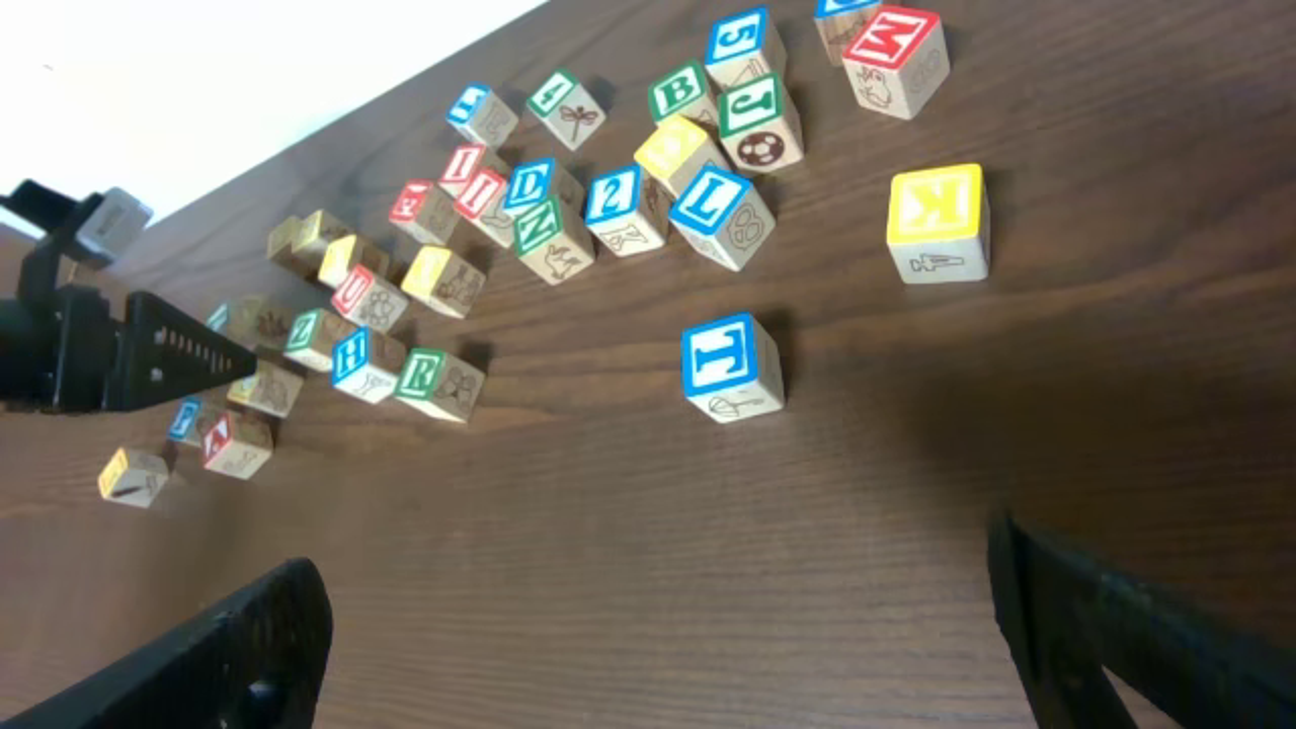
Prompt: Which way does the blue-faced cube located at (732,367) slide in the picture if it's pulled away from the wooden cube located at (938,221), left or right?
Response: Left.

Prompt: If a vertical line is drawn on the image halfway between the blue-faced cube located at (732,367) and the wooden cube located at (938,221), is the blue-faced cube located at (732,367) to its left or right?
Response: Left.

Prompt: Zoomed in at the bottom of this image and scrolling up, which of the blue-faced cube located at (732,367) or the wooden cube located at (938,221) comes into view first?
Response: The blue-faced cube.

